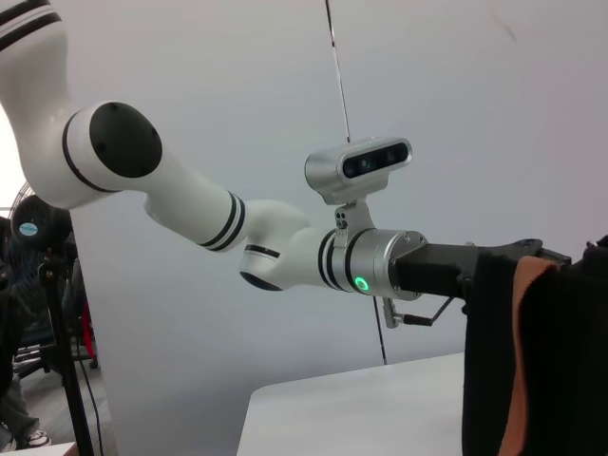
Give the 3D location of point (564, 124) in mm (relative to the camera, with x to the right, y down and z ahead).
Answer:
(352, -145, 803)

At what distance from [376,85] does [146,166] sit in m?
0.440

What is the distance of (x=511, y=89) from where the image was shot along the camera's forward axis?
798mm

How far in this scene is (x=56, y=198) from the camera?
451mm

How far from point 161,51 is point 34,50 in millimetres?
416

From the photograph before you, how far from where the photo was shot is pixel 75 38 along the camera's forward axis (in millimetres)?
791

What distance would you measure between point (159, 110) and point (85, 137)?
0.399m

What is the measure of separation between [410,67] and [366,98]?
0.073 metres

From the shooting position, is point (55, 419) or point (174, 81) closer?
point (174, 81)

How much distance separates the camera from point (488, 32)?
78.9 centimetres

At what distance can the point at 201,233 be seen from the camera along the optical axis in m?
0.520

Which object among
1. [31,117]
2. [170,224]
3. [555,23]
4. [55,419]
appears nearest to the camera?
[31,117]

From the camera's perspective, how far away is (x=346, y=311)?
83.2 cm

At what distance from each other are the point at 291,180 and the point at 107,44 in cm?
31.0

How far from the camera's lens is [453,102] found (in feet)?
2.623

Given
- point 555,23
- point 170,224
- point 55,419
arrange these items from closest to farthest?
point 170,224 → point 555,23 → point 55,419

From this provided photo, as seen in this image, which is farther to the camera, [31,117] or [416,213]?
[416,213]

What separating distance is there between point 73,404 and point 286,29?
1.364 meters

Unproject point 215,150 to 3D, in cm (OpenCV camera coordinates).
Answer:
(-13.4, -11.1, 80.7)

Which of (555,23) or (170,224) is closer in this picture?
(170,224)

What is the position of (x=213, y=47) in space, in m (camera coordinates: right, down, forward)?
(-0.133, -0.249, 0.792)

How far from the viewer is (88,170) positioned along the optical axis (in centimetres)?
42.8

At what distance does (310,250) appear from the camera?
21.22 inches
